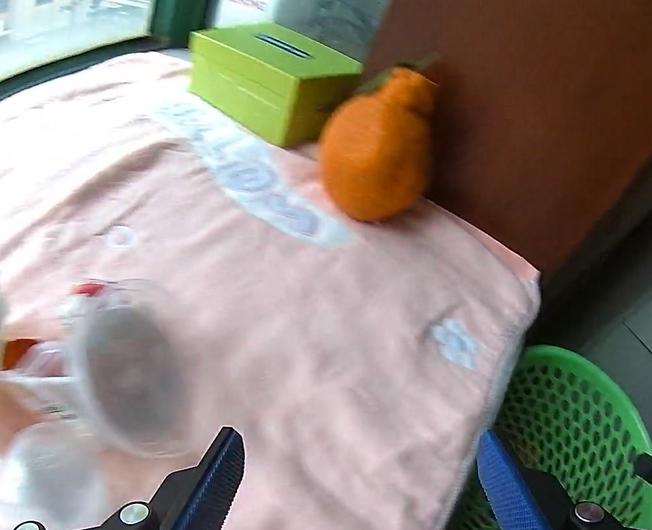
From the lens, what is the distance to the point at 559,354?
16.06 inches

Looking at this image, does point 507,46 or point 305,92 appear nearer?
point 507,46

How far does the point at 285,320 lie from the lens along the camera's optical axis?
0.933 ft

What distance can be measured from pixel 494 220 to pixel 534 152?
0.301 feet

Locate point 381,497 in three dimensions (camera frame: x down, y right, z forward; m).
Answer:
(0.135, 0.031, 0.206)

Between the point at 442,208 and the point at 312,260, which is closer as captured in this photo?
the point at 312,260

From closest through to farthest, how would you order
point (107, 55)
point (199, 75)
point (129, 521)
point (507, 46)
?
point (129, 521) < point (507, 46) < point (199, 75) < point (107, 55)

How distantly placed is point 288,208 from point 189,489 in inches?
12.53

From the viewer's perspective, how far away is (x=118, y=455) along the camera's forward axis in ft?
0.62

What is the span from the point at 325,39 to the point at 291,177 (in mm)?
750

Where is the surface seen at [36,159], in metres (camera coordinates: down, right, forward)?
(-0.129, -0.315, 0.347)

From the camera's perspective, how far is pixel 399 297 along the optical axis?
0.33 metres

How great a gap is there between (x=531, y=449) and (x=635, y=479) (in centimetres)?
17.9

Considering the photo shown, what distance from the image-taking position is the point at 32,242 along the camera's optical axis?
0.27m

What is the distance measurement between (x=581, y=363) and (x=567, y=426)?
4.27 inches

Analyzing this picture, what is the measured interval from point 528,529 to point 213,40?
1.795 ft

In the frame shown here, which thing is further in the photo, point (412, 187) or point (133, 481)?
point (412, 187)

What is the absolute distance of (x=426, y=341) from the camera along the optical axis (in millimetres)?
303

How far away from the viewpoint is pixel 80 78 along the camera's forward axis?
1.621ft

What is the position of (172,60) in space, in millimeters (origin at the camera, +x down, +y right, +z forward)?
(-348, -257, 578)

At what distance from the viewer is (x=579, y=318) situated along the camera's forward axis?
0.71 m

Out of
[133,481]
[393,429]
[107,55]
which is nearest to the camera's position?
[133,481]

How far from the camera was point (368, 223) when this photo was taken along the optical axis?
39.0 cm
